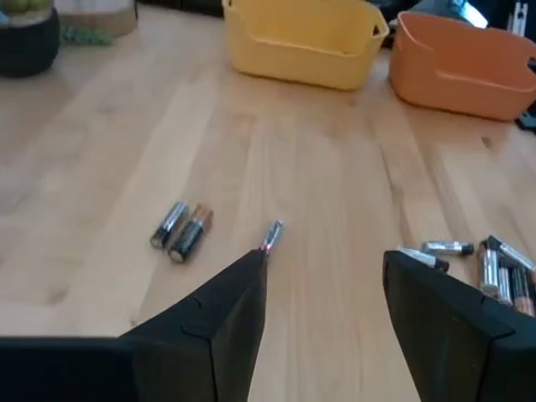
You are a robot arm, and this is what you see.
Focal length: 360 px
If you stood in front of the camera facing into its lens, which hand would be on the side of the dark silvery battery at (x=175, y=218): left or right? right
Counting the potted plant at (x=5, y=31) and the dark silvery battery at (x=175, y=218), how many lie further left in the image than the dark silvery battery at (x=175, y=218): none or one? one
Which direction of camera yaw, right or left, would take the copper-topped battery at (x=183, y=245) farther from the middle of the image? right
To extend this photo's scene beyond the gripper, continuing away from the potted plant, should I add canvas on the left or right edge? right
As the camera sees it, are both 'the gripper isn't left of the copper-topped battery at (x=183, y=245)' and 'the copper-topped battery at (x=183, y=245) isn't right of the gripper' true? yes
